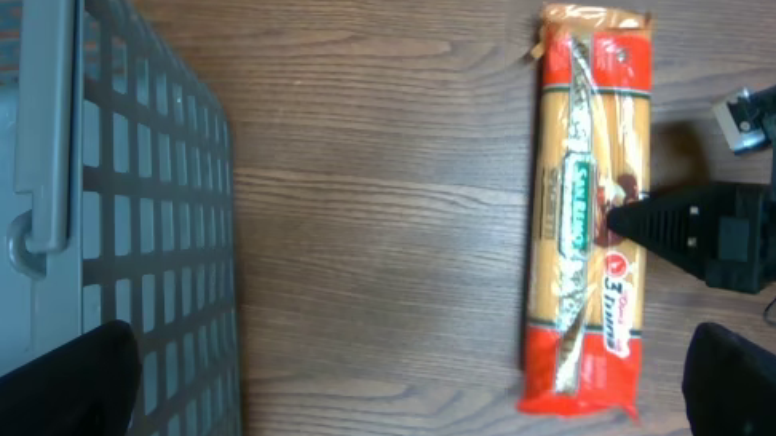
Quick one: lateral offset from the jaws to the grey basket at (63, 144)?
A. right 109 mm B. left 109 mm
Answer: B
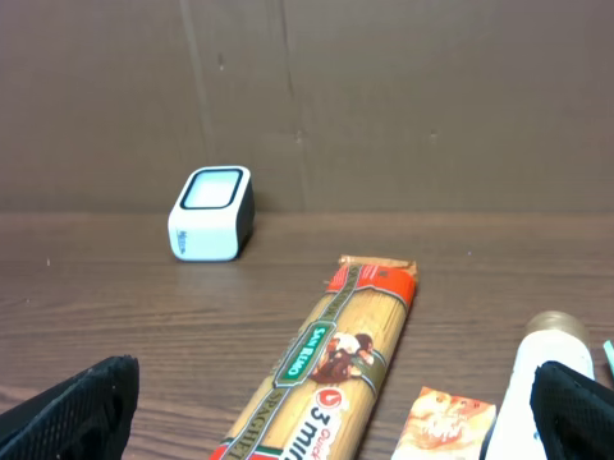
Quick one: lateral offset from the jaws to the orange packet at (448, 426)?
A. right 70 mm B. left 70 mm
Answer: A
